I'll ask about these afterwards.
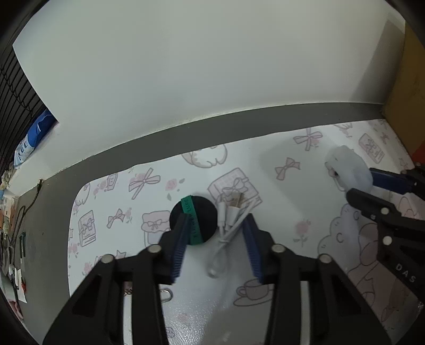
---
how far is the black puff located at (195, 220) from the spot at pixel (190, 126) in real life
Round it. roughly 0.12 m
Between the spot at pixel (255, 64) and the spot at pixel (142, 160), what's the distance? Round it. roughly 0.17 m
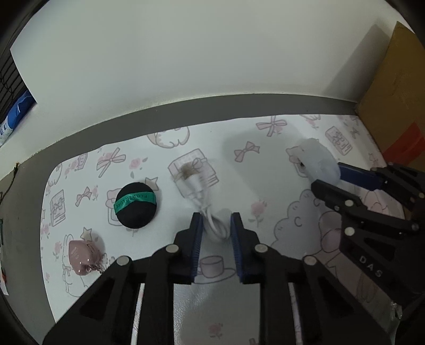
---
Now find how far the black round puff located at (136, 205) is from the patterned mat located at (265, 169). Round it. roughly 0.12 m
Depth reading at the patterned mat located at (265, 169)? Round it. roughly 0.15 m
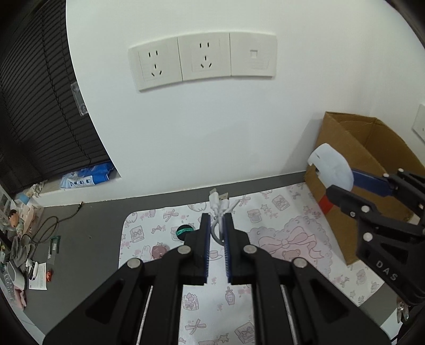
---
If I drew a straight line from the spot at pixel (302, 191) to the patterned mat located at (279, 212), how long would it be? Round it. roughly 0.11 m
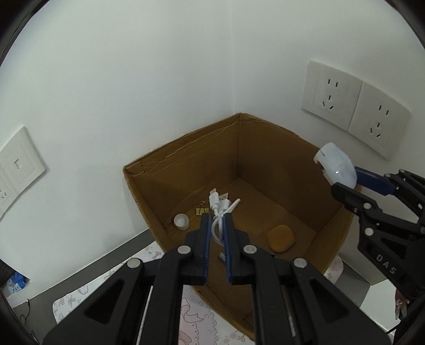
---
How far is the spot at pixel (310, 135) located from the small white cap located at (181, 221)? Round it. roughly 0.33 m
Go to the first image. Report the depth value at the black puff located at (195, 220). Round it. roughly 0.12 m
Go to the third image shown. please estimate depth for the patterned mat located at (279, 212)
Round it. roughly 0.38 m
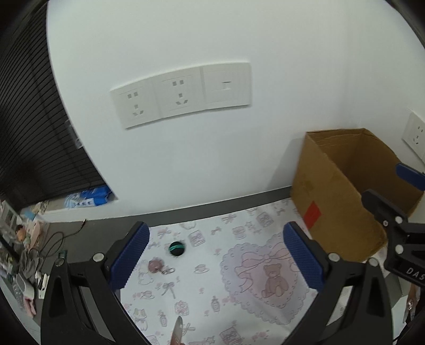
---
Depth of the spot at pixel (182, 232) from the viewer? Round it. roughly 0.43 m
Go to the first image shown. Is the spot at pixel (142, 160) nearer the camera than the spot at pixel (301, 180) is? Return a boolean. false
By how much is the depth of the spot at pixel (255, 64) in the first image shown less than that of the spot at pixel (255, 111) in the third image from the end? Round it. 0.17 m
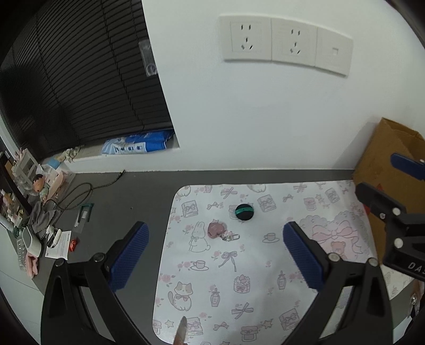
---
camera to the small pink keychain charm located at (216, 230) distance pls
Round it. roughly 0.32 m
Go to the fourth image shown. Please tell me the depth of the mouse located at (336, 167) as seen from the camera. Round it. roughly 0.13 m
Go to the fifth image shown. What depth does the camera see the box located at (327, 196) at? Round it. roughly 0.28 m
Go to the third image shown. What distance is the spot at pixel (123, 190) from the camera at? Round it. roughly 0.42 m
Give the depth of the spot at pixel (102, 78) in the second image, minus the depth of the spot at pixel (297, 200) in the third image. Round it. -0.27 m
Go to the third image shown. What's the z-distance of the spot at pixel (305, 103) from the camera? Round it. roughly 0.31 m
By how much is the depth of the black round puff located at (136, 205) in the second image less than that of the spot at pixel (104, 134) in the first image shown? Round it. 0.06 m
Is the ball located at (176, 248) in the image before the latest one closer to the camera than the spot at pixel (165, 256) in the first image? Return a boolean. false
